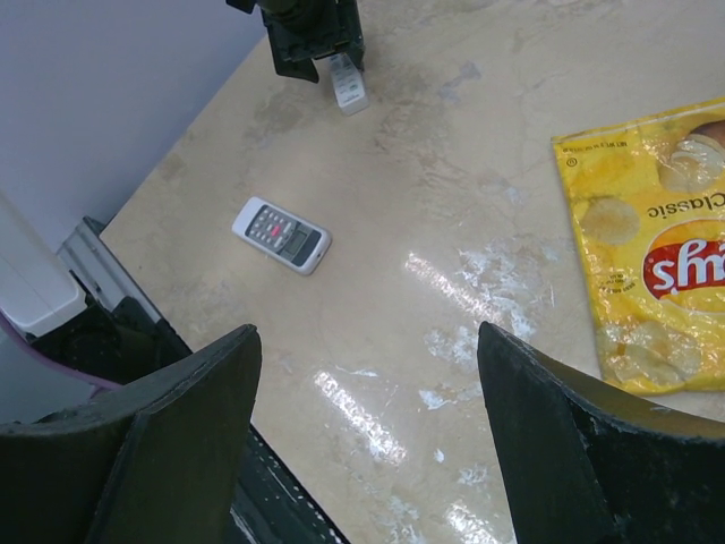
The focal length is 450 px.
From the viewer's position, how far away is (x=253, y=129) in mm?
616

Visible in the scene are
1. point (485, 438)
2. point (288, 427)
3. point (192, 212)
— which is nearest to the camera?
point (485, 438)

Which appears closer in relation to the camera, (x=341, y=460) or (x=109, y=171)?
(x=341, y=460)

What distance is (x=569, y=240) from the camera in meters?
0.402

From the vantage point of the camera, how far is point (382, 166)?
50.9 cm

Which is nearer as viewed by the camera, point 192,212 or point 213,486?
point 213,486

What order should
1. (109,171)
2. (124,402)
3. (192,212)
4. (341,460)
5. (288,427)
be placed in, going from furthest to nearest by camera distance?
(109,171)
(192,212)
(288,427)
(341,460)
(124,402)

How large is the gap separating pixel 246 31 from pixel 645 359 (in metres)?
0.695

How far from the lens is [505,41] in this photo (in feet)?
1.660

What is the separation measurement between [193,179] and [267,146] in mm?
125

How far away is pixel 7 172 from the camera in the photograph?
1.900ft

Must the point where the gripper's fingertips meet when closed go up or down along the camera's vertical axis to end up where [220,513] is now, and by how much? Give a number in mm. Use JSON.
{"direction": "down", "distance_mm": 41}

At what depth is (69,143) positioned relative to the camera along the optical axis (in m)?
0.606

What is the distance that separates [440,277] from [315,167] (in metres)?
0.221

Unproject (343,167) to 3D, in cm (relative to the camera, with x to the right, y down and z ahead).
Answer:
(-3.3, -13.3, 53.1)

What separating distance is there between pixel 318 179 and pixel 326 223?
0.064 metres

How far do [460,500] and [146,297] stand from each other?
1.499 ft

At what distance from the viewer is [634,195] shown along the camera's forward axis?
38.1cm

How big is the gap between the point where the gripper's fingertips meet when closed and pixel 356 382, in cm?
29.4

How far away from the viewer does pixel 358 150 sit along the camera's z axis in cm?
53.1

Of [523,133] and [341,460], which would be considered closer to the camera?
[341,460]

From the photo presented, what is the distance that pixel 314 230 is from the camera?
493mm

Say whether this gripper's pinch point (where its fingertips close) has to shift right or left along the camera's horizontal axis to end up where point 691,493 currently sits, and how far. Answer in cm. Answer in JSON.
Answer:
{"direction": "right", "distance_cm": 4.0}

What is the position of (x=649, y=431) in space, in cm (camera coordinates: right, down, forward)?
(3.7, 2.0, 5.8)

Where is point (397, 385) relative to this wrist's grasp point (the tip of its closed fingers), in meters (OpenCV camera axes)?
(0.025, 0.082, 0.267)

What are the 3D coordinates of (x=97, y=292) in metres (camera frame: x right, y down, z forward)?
(-0.382, 0.020, 0.617)

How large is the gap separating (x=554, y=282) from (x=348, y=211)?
233 mm
